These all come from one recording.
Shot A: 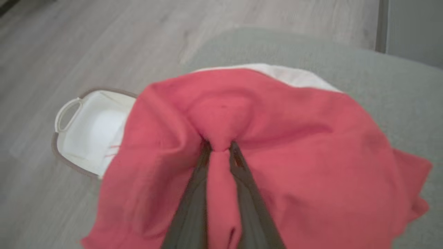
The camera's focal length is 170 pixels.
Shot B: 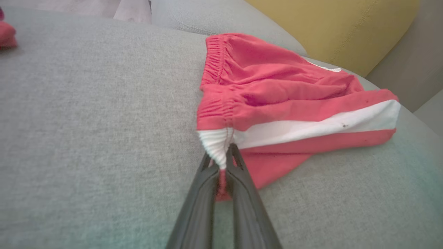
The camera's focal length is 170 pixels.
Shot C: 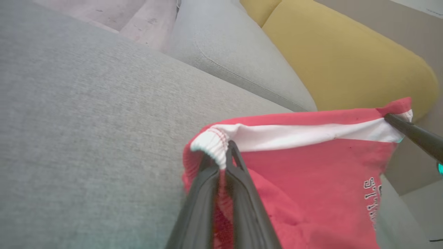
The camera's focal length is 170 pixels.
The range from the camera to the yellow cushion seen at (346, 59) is 68 cm.
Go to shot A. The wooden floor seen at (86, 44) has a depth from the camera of 79 cm.
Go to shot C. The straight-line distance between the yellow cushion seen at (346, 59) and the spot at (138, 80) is 82 cm.
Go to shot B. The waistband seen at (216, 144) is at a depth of 9 cm.
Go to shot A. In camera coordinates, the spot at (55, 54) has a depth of 80 cm.
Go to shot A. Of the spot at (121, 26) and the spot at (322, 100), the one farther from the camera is the spot at (121, 26).
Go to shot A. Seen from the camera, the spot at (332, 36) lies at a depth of 69 cm.
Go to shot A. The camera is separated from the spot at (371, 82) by 19 cm.
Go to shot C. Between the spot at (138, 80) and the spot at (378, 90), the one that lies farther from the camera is the spot at (378, 90).
